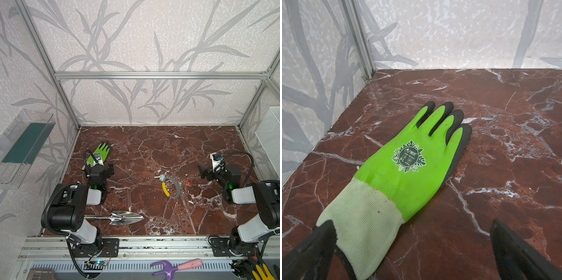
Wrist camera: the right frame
(1) how far forward along the gripper's pointing direction is the green glove near (402, 160) relative to the finger tips
Report lengths in cm. A rough figure will do. Don't use digits.
Solution: eleven centimetres
(2) Tell me the sideways offset of the green glove near (402, 160) relative to the end effector. Report lengths in cm. A rough figure will do. Don't use digits.
Solution: left: one centimetre
